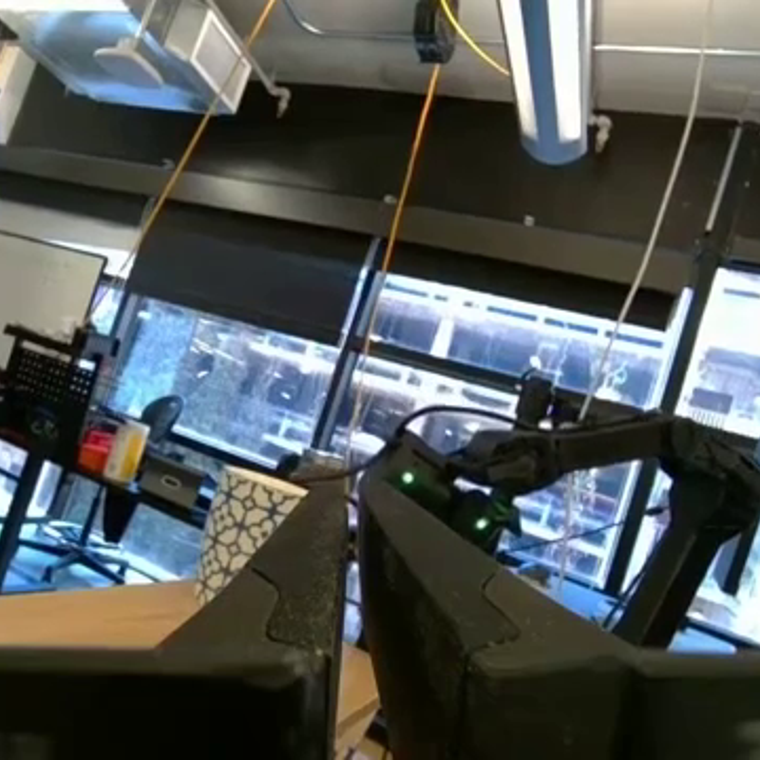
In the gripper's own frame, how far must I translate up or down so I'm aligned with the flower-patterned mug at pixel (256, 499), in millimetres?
164 down
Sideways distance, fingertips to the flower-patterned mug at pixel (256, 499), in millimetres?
28 to the left
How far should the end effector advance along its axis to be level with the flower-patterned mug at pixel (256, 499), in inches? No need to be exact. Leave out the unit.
12
